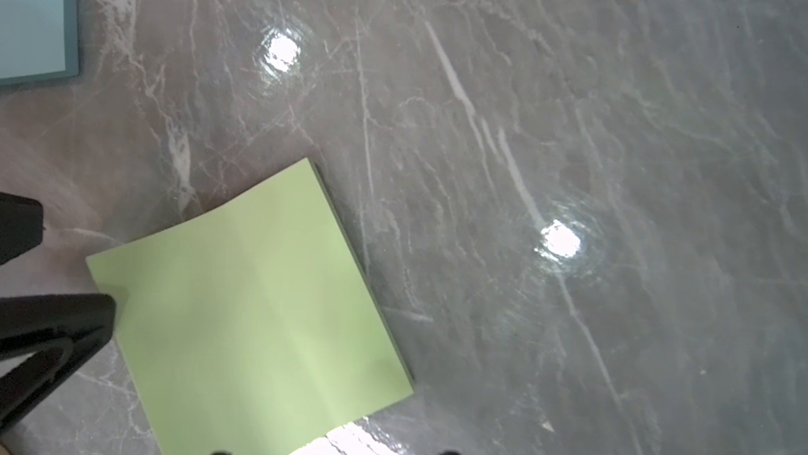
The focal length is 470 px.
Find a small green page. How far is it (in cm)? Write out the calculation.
Position in the image: (254, 340)
Endpoints: (196, 218), (299, 447)
Apparent size = √((299 − 196)² + (447 − 218)²) = 251 px
Physical size ≈ 7.6 cm
Depth = focal length × physical size ÷ apparent size = 470 × 7.6 ÷ 251 = 14.2 cm
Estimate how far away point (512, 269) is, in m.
0.15
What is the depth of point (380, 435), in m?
0.15
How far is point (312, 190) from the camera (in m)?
0.15
